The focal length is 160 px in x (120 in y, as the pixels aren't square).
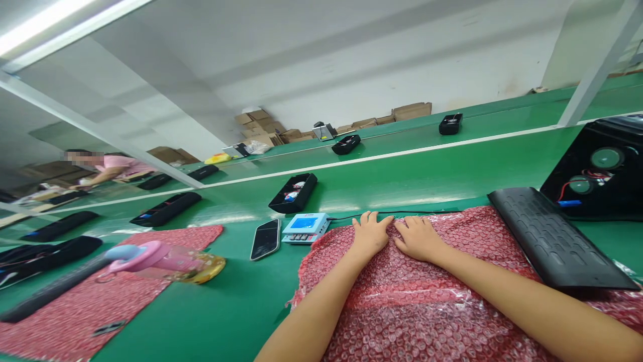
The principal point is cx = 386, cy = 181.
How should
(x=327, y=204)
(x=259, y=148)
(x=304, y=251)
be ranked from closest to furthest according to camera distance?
(x=304, y=251)
(x=327, y=204)
(x=259, y=148)

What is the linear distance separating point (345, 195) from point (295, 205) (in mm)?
170

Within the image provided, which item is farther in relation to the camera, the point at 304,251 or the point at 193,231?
the point at 193,231

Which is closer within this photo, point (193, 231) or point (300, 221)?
point (300, 221)

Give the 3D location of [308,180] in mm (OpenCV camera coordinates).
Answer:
(-319, -3, 654)

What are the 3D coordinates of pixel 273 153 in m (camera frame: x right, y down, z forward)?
(-1.078, -0.345, 1.521)

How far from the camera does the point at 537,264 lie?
243 millimetres

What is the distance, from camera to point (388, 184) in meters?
0.583

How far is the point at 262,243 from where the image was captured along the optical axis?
0.457 meters

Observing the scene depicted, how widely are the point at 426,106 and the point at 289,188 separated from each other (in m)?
2.965

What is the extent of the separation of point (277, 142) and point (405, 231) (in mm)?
3564

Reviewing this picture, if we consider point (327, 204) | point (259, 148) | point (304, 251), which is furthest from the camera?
point (259, 148)

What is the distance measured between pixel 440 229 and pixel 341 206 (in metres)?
0.326

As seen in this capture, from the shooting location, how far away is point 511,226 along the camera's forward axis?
302 mm

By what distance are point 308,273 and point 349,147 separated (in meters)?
0.821

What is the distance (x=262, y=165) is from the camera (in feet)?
5.269

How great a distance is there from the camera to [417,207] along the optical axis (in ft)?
1.443

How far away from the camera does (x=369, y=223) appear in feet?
1.227

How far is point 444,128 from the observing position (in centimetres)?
84.1

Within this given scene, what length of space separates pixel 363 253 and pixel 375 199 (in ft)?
0.781

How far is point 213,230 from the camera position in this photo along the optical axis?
1.926ft

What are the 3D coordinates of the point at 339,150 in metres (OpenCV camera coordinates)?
(-0.283, -0.242, 0.953)
